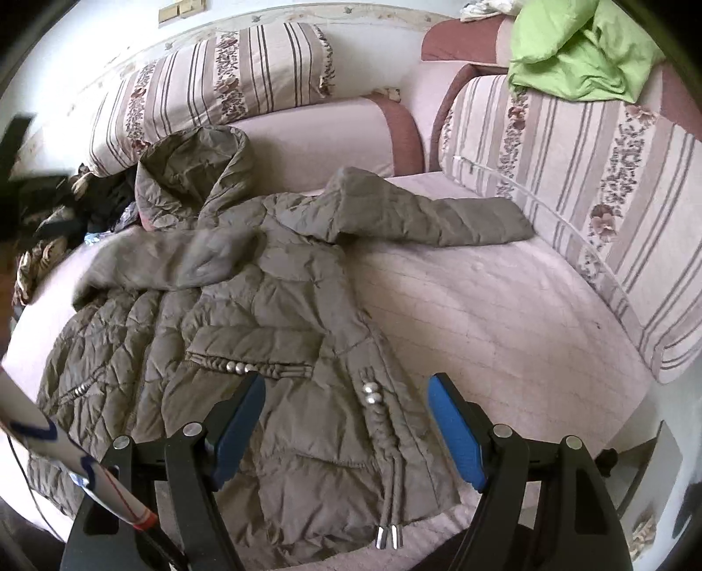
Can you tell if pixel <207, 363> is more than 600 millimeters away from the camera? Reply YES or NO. NO
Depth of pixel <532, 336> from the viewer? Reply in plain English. Along the camera's viewing axis, pixel <532, 336> is 27 centimeters out.
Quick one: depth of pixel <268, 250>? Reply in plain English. Pixel <268, 250> has a depth from the camera of 38 centimeters.
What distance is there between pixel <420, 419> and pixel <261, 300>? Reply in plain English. distance from pixel <420, 419> to pixel <261, 300> is roughly 21 centimeters
